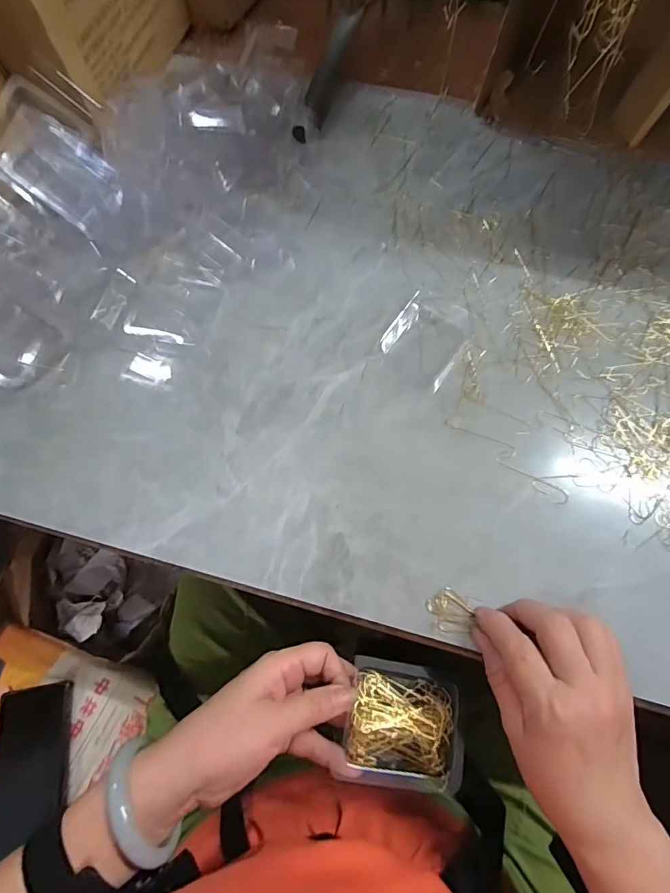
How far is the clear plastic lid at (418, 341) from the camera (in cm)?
41.3
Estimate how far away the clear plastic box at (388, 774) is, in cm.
32.3
